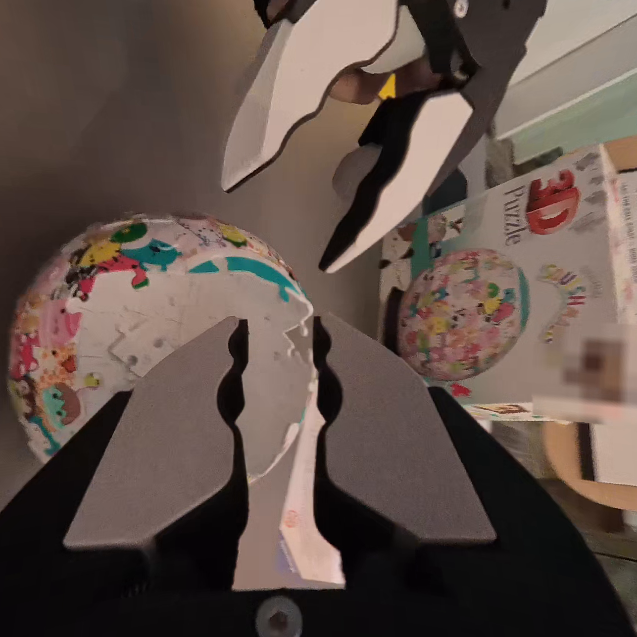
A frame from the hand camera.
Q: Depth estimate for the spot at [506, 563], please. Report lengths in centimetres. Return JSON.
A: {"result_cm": 6.0}
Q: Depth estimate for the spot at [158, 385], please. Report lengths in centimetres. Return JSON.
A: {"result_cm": 9.2}
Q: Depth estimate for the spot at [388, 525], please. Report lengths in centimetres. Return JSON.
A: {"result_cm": 6.4}
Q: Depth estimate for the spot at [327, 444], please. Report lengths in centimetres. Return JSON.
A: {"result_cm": 7.9}
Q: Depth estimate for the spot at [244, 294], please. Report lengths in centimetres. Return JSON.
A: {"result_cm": 13.9}
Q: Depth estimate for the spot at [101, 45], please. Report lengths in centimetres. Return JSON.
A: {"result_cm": 25.4}
